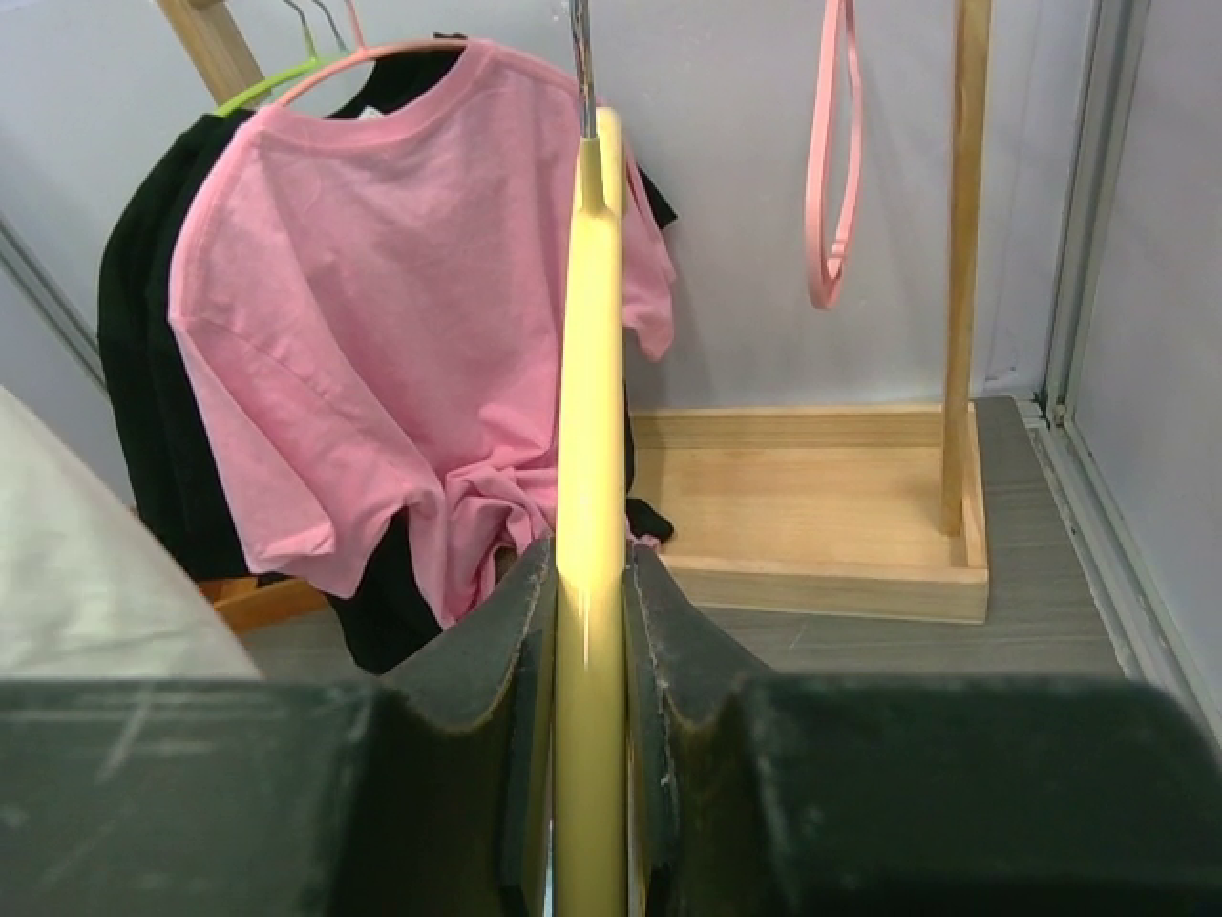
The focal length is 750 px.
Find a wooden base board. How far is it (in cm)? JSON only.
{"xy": [804, 511], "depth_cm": 75.2}
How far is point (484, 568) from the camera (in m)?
0.665
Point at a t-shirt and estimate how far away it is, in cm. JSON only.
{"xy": [367, 277], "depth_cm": 54.9}
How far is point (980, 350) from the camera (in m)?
0.821
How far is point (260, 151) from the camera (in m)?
0.477
